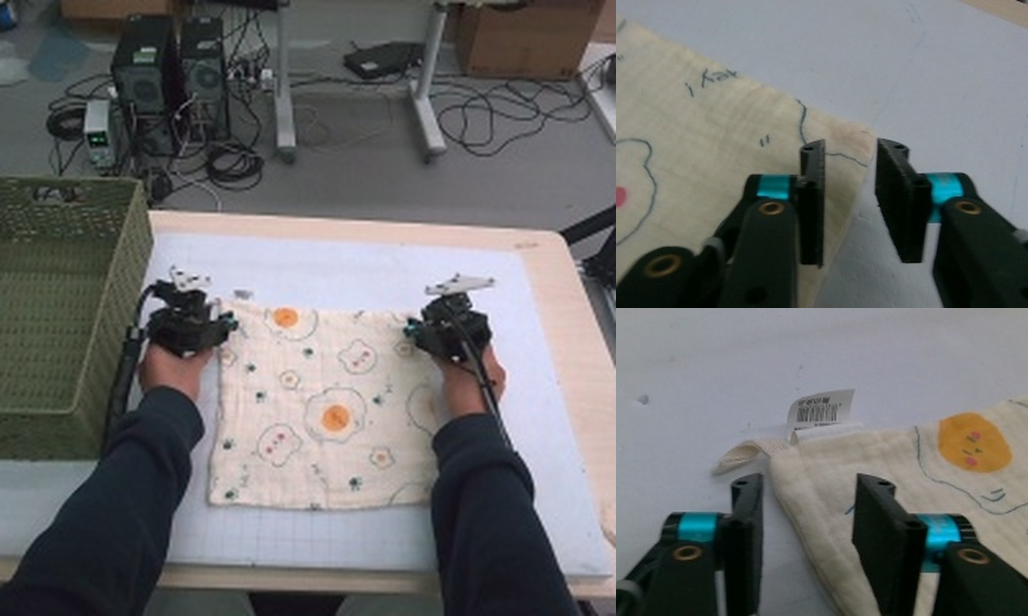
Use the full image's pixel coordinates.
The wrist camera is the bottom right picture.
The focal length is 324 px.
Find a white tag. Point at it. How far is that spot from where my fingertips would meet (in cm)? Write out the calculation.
Where the fingertips would meet: at (805, 507), depth ≈ 11.4 cm
White tag: at (820, 408), depth ≈ 15.5 cm
Ahead = object depth − fingertip depth = 15.5 − 11.4 = 4.1 cm
Right of the fingertips ≈ 1.1 cm
Down from the fingertips ≈ -4.5 cm
Straight-line distance = √(ahead² + right² + down²) = √(4.1² + 1.1² + (-4.5)²) = 6.2 cm
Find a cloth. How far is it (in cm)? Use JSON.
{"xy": [985, 503], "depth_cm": 13.8}
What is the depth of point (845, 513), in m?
0.126
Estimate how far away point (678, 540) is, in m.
0.075
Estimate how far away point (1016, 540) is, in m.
0.129
